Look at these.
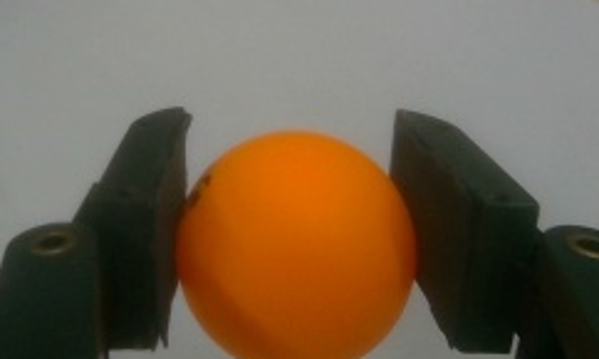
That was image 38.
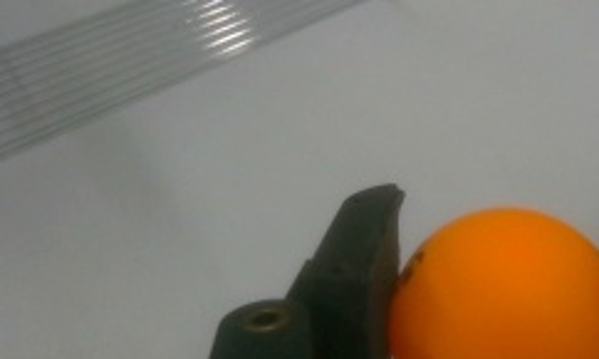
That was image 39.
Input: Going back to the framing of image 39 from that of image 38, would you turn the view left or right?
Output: left
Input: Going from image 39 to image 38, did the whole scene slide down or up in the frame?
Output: up
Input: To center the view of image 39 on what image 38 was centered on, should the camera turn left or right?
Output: right
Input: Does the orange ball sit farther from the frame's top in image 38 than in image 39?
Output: no
